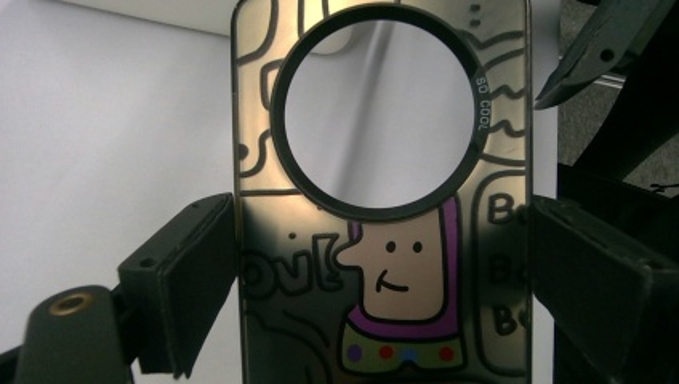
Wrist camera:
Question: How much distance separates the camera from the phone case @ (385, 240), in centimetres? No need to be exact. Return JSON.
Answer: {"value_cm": 8}

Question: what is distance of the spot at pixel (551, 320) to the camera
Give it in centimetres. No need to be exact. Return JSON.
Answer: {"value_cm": 17}

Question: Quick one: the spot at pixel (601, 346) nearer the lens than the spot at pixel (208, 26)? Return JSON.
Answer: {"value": true}

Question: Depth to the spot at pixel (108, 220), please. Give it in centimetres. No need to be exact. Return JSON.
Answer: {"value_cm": 19}

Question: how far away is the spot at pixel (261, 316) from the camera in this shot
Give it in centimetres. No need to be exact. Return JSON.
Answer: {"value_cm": 9}

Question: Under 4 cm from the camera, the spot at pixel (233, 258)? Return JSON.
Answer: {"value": false}

